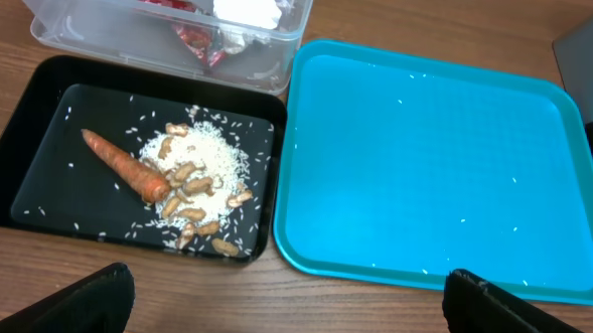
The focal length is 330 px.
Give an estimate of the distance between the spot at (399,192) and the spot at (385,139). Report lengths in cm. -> approximately 7.0 cm
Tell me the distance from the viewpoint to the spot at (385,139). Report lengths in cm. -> approximately 41.3 cm
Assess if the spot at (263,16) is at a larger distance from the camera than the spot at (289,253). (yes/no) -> yes
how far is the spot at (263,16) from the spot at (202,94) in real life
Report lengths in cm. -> approximately 13.4 cm
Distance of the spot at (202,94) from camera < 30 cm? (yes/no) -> no
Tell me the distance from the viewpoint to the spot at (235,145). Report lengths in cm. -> approximately 37.6 cm
